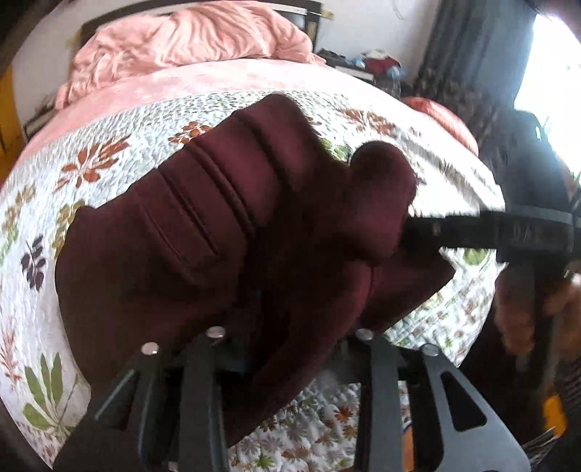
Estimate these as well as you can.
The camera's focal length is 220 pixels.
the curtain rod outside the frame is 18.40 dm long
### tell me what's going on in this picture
a bundled maroon piece of fabric is lying on a bed with a white floral sheet, and black gripper fingers are reaching in from the bottom edge. on the right, someone's hand is by another black gripper-like tool that's up against the fabric. there's some pink bedding toward the head of the bed.

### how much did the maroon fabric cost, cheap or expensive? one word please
unknown

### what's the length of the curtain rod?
18.40 dm

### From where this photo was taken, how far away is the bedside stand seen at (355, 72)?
150 cm

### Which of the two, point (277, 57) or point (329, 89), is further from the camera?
Point (277, 57)

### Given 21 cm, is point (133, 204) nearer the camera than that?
Yep

